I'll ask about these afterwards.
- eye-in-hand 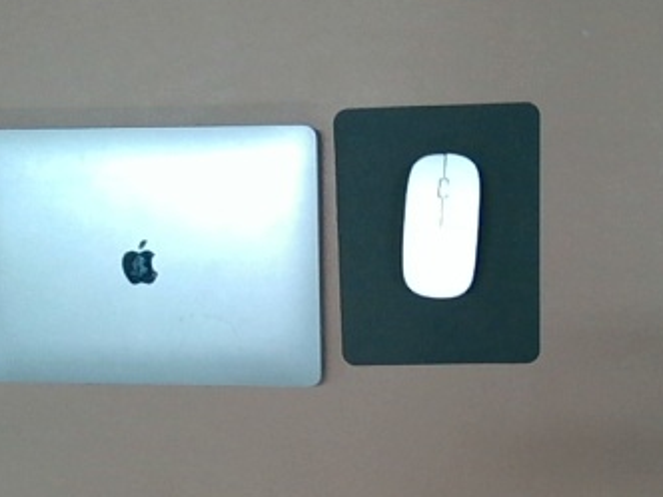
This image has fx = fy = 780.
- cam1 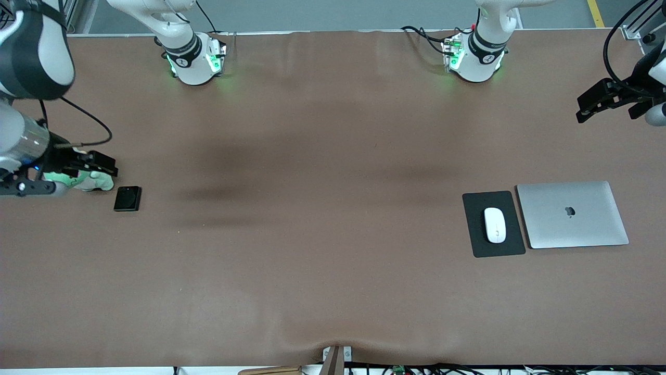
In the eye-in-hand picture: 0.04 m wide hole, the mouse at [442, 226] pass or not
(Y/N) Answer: N
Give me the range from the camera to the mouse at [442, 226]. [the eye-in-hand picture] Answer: 0.615 m
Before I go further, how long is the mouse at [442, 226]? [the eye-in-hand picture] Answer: 0.114 m
